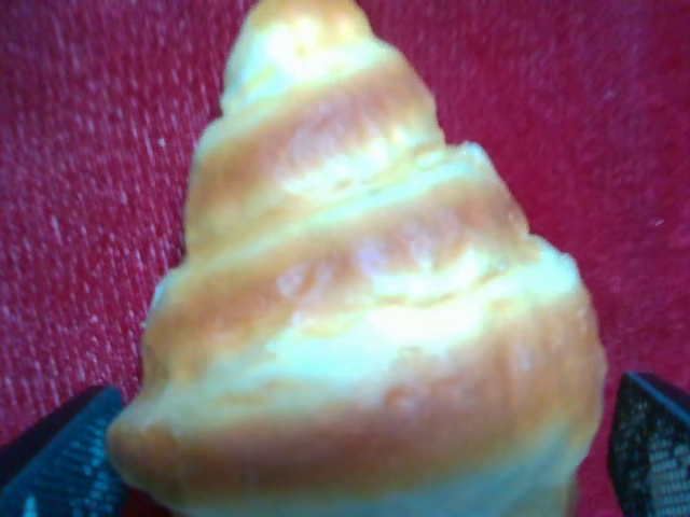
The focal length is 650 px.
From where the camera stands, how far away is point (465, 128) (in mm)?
138

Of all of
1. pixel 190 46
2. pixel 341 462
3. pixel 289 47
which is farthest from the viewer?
pixel 190 46

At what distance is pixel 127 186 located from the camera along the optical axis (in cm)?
12.5

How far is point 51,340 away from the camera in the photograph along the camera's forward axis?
0.411 ft

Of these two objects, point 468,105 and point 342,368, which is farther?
point 468,105

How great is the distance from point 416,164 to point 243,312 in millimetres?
33

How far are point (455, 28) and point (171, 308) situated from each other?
0.272 ft

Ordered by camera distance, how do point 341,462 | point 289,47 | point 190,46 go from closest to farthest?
point 341,462
point 289,47
point 190,46

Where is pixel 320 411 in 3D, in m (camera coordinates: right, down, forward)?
(-0.003, 0.018, 0.077)

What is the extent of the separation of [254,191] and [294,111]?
13 mm

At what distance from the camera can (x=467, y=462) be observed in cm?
8.0

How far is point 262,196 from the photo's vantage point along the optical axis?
0.09 metres

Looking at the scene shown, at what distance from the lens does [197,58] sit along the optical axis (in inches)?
4.92

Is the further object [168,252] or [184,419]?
[168,252]

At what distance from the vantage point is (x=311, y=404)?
78 millimetres

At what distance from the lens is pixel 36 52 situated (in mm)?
119

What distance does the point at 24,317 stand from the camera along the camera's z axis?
0.407 feet

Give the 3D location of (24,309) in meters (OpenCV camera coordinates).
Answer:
(-0.060, 0.009, 0.124)

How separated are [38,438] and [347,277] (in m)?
0.05

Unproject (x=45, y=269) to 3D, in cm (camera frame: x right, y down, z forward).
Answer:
(-5.6, 0.2, 12.4)

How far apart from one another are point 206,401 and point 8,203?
0.07m

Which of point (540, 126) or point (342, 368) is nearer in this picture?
point (342, 368)

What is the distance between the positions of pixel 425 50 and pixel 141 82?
0.06 meters
